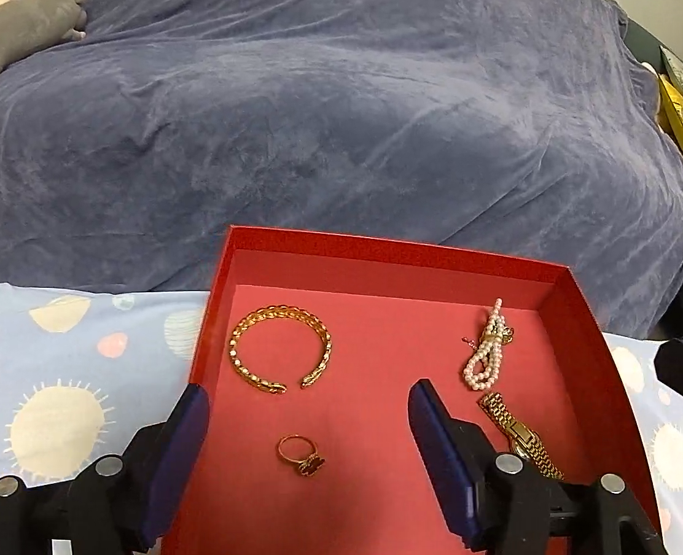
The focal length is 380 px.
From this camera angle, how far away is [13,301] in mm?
191

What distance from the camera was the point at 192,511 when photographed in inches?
5.34

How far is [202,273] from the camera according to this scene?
0.672 meters

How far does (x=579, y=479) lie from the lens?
0.181 m

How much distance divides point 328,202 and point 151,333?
45.2cm

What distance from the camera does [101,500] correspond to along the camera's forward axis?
5.6 cm

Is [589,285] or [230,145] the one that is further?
[589,285]

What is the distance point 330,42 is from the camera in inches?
28.80

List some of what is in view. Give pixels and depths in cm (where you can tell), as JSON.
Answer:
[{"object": "gold watch", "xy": [521, 435], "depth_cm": 19.5}, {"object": "blue-grey cover", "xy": [309, 97], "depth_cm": 55.3}, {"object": "pearl bracelet", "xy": [485, 355]}, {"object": "gold bangle", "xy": [281, 349]}, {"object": "red tray", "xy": [580, 353], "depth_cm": 22.2}, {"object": "gold ring", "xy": [301, 455]}]

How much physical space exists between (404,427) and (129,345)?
166 millimetres

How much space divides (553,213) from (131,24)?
1.089 meters

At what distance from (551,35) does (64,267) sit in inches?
56.66

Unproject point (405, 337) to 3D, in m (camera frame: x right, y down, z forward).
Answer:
(0.041, 0.038, 0.240)

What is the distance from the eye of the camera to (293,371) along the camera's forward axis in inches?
8.23

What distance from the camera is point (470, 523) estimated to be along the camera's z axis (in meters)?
0.064

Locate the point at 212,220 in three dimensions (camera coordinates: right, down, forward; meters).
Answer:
(-0.220, -0.099, 0.624)

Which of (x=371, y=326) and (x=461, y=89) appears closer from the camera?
(x=371, y=326)

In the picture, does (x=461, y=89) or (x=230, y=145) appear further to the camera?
(x=461, y=89)
